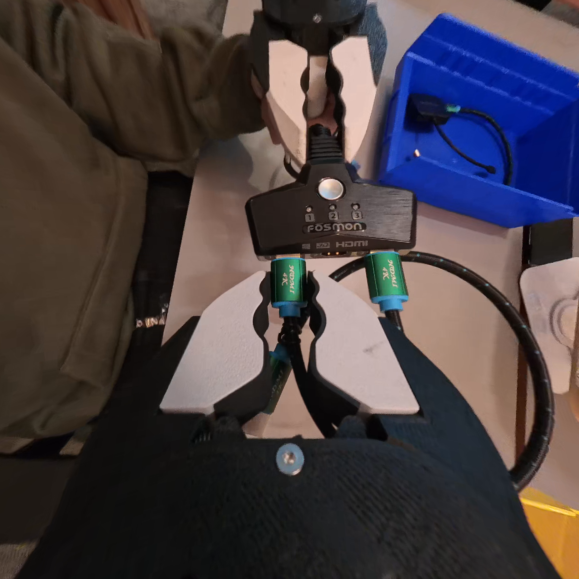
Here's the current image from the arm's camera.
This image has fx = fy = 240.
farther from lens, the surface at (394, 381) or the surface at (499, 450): The surface at (499, 450)
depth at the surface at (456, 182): 0.331 m
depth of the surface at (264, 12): 0.170 m
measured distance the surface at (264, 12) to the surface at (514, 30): 0.642 m
